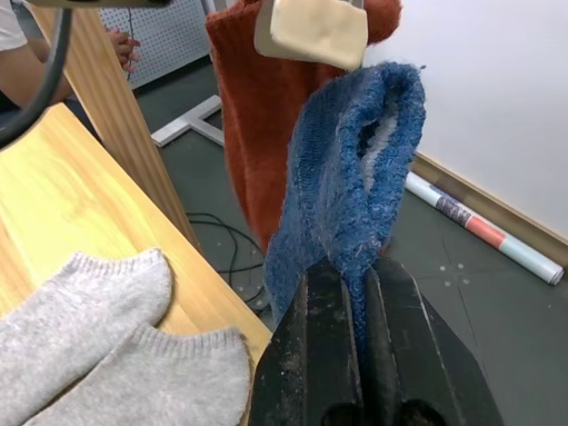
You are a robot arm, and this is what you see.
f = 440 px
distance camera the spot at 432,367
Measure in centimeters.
about 6.0 centimeters
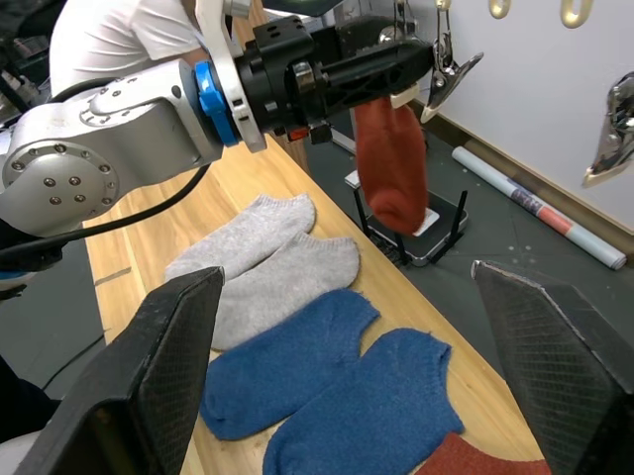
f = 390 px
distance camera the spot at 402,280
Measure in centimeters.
about 38.5 centimeters
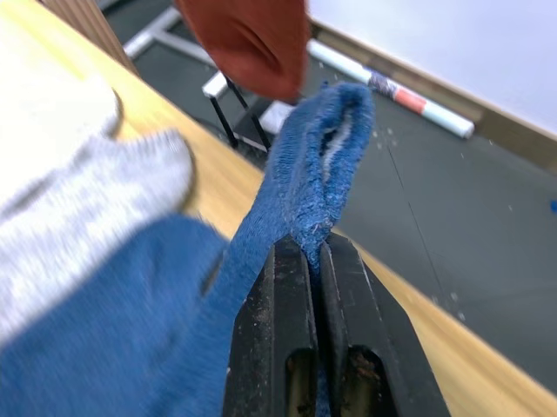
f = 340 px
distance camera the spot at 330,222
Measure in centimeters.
about 9.0 centimeters
